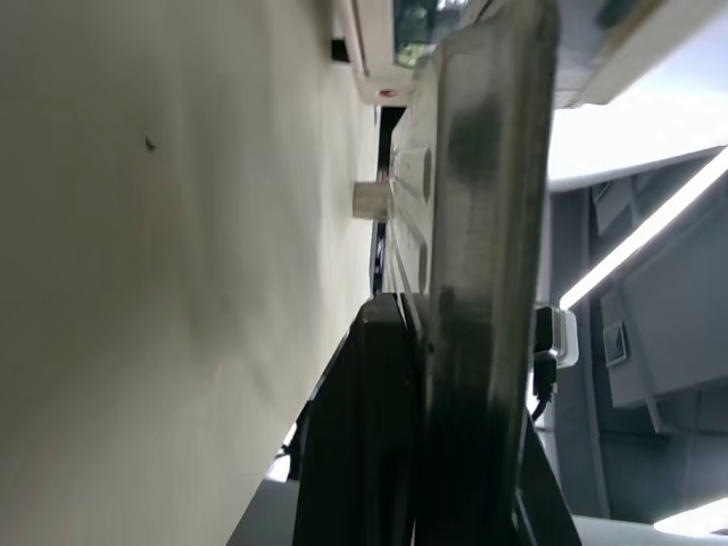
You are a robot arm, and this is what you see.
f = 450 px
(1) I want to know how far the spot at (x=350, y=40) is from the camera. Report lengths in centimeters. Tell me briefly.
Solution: Depth: 25.9 cm.
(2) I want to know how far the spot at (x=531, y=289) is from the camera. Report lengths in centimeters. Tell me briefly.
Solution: Depth: 5.8 cm.
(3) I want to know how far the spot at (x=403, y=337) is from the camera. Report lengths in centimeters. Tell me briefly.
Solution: Depth: 6.9 cm.
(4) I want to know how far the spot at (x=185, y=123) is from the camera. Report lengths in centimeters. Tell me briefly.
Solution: Depth: 11.5 cm.
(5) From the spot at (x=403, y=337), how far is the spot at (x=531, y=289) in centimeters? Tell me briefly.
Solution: Roughly 2.1 cm.
